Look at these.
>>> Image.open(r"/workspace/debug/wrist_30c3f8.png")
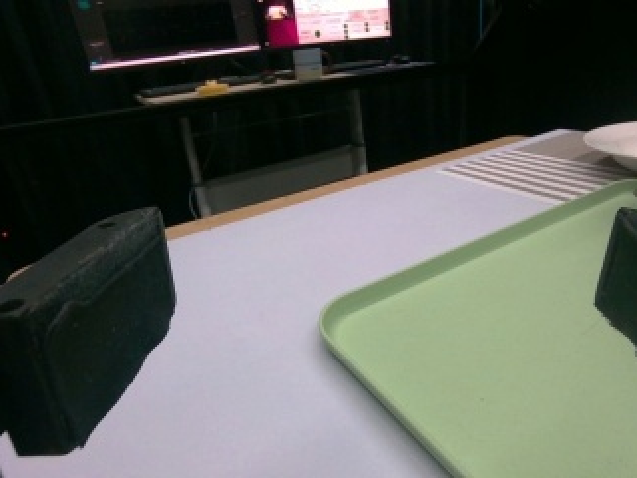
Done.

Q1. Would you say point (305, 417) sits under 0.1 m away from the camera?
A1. No

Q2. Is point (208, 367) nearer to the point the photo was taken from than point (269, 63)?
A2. Yes

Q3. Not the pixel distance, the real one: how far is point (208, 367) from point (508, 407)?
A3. 0.17 m

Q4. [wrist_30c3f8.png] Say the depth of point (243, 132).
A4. 1.91 m

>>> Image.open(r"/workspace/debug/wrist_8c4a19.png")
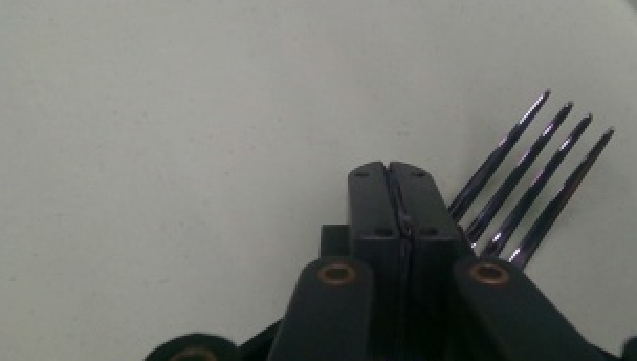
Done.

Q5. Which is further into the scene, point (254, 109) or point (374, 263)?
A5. Point (254, 109)

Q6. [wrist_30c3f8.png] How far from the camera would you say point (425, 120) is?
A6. 2.12 m

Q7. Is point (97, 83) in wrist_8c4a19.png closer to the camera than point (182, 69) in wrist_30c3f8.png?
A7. Yes

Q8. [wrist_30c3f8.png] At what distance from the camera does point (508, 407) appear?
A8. 0.20 m

